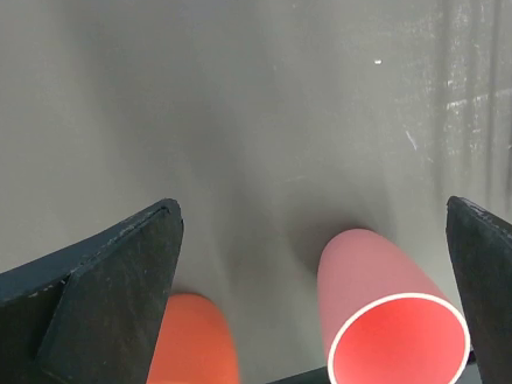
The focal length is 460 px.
### From the camera's view, would pushing the pink cup located at (397,337) on its right side make it slide toward the orange mug located at (196,361)?
Yes

### In a mirror-image copy of this photo, is the pink cup located at (397,337) to the left or right of the orange mug located at (196,361)?
Left

